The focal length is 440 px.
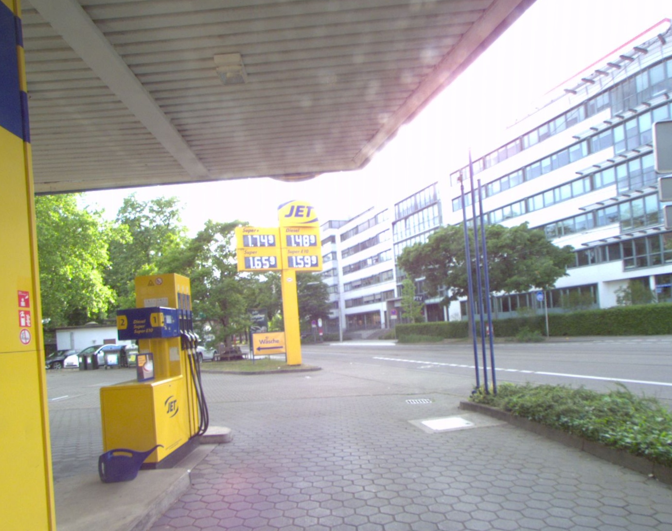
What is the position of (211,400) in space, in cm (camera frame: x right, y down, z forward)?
(-353, 384, 1208)

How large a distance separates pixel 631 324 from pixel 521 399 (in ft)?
81.3

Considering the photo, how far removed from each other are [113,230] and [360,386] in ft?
116

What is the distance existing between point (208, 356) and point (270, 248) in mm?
12557

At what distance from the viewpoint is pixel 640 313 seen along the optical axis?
26.9m

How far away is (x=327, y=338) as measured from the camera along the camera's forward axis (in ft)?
234

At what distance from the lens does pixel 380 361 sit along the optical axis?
23.6 meters

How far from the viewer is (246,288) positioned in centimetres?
2989

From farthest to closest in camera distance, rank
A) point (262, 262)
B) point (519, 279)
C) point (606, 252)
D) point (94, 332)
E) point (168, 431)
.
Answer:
point (606, 252) → point (94, 332) → point (519, 279) → point (262, 262) → point (168, 431)

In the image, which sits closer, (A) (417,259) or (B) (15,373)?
(B) (15,373)

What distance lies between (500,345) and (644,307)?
8.39 meters

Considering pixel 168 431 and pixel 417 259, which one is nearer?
pixel 168 431

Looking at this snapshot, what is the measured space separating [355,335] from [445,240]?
3913 centimetres

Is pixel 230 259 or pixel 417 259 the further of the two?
pixel 417 259

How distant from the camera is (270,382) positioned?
54.1 ft

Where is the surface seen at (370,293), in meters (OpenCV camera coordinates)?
(5.82, 4.92, 74.34)

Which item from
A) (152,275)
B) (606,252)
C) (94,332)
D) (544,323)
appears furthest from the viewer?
(606,252)

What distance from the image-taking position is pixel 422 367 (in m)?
19.0

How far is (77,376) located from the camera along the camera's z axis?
22869 mm

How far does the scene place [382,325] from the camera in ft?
232

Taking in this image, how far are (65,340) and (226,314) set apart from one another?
16.4 m

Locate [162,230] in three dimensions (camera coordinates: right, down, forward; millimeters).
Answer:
(-23236, -4494, 59840)

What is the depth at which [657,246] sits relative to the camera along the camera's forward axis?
34526mm
